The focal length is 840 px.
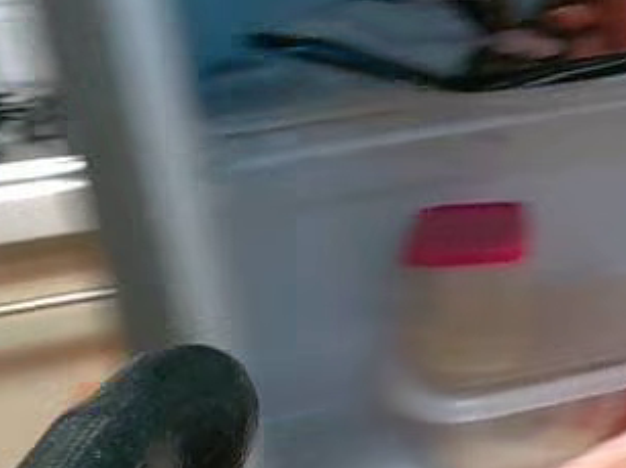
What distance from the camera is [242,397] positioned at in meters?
0.098

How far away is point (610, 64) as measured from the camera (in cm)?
35.1

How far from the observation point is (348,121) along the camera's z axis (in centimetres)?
37.7

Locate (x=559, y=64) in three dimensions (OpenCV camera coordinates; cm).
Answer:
(10.7, -7.4, 35.9)

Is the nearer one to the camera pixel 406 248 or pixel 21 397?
pixel 406 248

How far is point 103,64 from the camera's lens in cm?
24.1

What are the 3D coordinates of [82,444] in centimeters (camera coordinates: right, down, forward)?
(-1.9, 1.8, 7.3)

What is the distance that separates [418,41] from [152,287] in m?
0.184

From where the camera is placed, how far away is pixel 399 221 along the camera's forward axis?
489 mm

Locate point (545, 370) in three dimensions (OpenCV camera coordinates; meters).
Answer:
(0.119, 0.070, 0.413)

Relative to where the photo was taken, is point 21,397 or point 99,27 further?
point 21,397

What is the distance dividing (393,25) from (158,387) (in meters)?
0.326

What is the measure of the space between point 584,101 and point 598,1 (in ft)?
0.173

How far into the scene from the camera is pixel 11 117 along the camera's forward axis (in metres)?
0.964

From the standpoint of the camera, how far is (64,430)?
7.6cm

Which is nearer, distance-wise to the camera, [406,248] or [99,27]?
[99,27]

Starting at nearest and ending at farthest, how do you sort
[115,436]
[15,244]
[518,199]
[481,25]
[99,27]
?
[115,436] → [99,27] → [481,25] → [518,199] → [15,244]

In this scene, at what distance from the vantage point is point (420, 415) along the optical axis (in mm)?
404

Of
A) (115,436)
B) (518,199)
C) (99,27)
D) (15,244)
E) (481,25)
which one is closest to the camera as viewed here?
(115,436)

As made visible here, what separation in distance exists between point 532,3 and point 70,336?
1.568 ft

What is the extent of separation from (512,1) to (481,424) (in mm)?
205

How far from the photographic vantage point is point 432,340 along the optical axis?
42.1cm
